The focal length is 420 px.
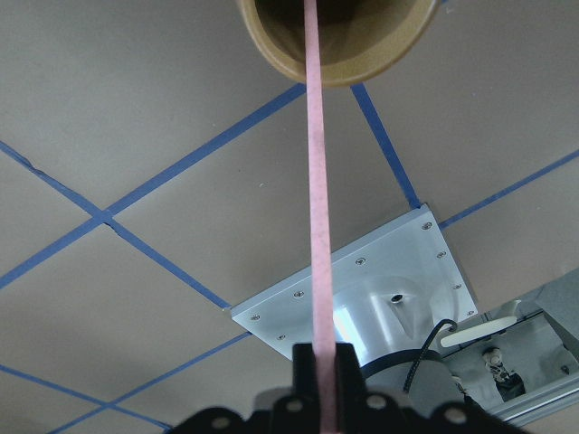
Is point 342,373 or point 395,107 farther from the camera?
point 395,107

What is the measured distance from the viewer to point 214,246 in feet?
1.365

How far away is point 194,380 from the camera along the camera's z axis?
1.903 ft

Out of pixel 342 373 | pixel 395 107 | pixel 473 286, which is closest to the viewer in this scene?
pixel 342 373

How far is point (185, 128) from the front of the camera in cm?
32.4

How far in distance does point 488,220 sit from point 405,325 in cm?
15.6

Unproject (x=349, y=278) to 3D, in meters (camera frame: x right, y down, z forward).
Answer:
(0.063, 0.075, 0.483)

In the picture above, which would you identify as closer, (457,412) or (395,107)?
(457,412)

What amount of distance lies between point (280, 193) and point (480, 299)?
0.384 metres

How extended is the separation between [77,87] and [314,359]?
0.250 meters

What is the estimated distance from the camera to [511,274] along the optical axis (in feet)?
1.896

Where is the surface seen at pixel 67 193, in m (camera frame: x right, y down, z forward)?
(-0.184, -0.017, 0.338)

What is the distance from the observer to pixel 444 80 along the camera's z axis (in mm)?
346

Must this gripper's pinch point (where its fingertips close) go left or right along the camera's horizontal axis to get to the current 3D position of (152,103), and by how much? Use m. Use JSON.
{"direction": "left", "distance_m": 0.114}

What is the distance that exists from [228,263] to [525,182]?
332 mm

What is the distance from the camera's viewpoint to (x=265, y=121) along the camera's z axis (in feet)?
1.099

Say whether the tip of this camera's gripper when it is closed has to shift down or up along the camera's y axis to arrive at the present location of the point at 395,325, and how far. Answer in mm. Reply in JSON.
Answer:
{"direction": "down", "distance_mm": 63}

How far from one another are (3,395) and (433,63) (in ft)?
1.991

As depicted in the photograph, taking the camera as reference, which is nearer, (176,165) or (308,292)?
(176,165)

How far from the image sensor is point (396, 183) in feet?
1.354

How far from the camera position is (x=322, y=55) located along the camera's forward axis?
0.210 metres

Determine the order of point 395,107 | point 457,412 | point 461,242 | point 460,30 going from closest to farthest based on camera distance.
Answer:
point 457,412 → point 460,30 → point 395,107 → point 461,242

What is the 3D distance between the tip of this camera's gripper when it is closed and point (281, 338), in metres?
0.390

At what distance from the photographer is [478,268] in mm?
548

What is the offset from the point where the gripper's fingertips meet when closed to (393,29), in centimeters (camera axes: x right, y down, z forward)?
(3.5, -14.5, 3.2)

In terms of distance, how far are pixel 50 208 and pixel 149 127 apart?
114mm

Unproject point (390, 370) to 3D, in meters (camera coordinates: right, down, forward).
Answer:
(0.098, 0.161, 0.431)
